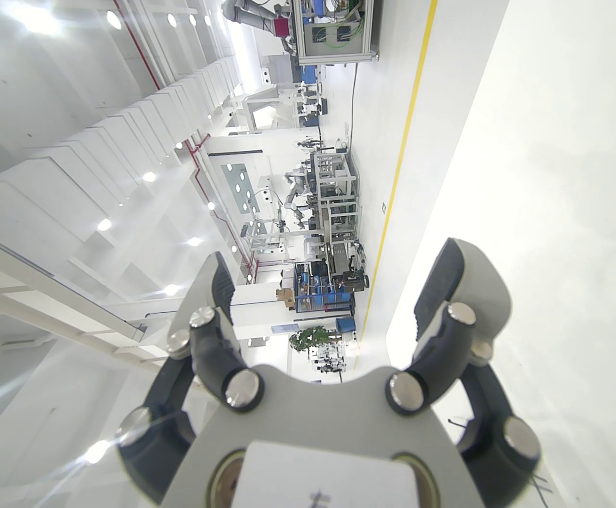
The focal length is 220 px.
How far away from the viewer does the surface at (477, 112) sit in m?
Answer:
0.29
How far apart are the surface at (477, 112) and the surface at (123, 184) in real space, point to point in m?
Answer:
10.61
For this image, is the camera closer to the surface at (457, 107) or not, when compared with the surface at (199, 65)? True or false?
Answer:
true
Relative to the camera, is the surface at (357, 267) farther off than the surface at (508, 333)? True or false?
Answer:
true
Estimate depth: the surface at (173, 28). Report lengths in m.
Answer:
9.62
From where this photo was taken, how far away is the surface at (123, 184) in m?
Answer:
7.64
